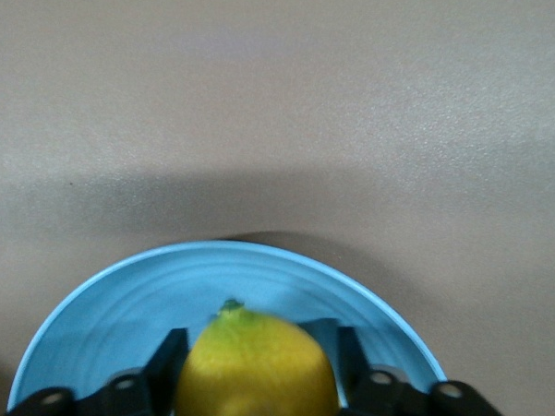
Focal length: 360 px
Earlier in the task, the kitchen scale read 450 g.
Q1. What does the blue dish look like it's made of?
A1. The blue dish seems to be made of plastic.

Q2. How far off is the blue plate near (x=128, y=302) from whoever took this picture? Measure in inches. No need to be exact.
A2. 7 inches.

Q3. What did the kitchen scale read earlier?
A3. 450 g

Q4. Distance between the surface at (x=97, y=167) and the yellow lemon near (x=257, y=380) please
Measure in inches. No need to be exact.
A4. 5 inches.

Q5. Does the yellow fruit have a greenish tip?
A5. Yes, the top of the fruit is green.

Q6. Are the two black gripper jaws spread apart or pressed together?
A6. spread apart

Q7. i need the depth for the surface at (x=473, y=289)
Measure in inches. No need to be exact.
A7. 6 inches.

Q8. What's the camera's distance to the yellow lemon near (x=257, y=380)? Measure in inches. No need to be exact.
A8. 5 inches.

